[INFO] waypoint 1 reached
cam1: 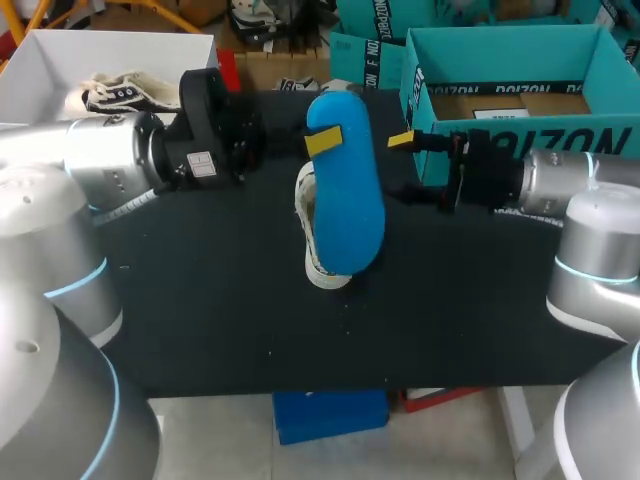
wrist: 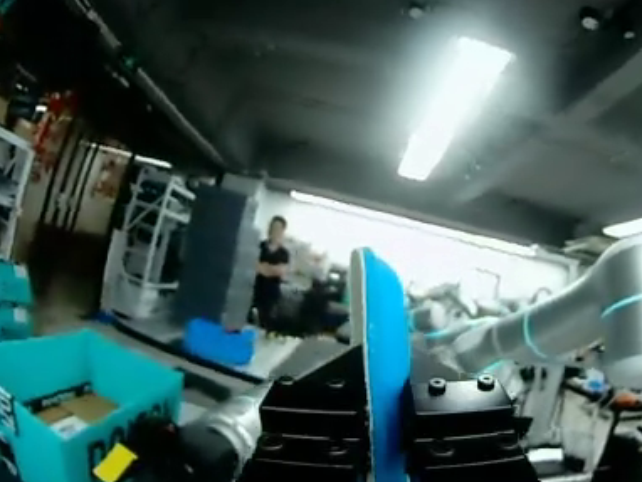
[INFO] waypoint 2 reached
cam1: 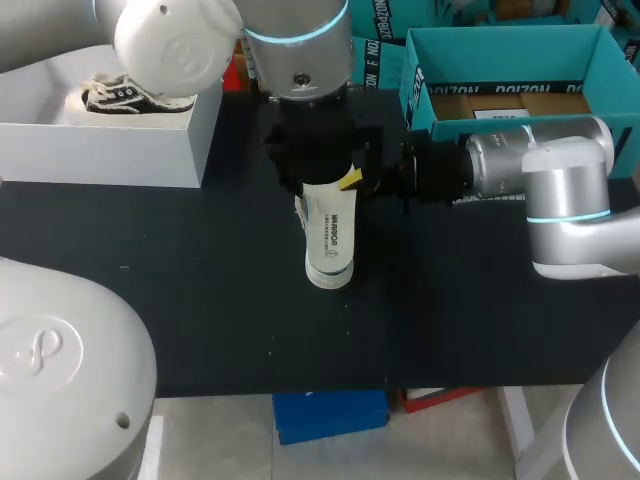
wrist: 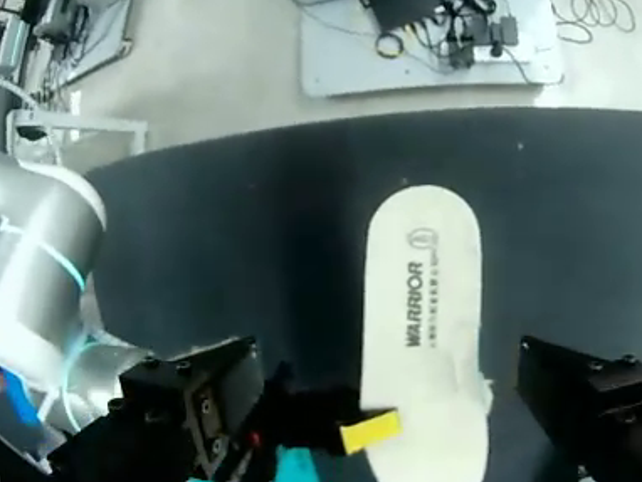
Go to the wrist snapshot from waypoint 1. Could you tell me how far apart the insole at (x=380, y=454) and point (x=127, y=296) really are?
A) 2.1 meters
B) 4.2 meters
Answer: B
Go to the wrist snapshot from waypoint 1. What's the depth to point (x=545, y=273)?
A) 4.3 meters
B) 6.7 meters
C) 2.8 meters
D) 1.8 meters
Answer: A
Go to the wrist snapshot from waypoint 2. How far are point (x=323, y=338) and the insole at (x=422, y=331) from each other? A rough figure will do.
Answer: 0.2 meters.
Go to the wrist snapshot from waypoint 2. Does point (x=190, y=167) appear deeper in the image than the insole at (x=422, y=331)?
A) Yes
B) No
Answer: A
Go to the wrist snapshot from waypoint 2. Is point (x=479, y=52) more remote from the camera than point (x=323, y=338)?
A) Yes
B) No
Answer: A
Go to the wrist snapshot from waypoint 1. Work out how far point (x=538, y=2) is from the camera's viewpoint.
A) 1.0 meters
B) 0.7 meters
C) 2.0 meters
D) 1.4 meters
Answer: D
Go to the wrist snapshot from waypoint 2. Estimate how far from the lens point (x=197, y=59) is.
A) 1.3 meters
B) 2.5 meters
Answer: A
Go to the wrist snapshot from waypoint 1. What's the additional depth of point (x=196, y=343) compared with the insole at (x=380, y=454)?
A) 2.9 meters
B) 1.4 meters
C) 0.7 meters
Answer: B
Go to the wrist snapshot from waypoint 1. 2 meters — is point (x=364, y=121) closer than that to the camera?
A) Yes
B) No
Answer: B
